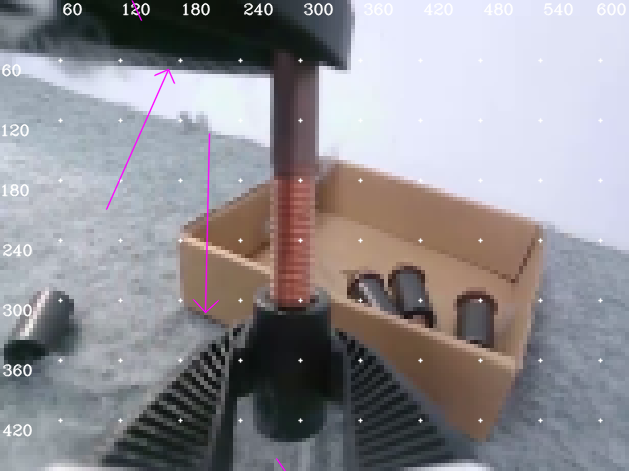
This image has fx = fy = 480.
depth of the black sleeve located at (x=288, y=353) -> 110 millimetres.
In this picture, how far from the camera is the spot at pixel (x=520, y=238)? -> 318 millimetres.
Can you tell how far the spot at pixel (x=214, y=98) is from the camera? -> 520 millimetres.
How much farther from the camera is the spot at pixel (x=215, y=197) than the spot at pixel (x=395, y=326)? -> 188 millimetres.
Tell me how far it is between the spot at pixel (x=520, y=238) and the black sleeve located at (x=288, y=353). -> 253 millimetres.
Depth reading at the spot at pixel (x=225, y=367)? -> 105 millimetres.
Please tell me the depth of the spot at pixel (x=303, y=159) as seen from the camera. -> 106 millimetres.
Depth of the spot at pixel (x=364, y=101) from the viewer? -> 443 millimetres.
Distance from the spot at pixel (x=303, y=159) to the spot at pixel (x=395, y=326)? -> 116 millimetres.
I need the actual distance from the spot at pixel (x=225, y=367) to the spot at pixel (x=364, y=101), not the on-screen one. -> 376 millimetres.
